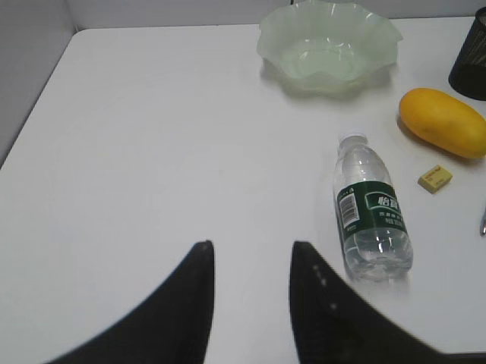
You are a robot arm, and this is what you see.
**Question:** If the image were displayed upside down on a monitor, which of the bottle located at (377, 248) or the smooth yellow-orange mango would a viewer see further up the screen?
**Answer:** The bottle.

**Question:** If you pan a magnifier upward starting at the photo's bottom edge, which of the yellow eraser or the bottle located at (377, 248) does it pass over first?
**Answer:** The bottle.

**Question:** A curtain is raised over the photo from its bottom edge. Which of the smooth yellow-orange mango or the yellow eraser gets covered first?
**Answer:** The yellow eraser.

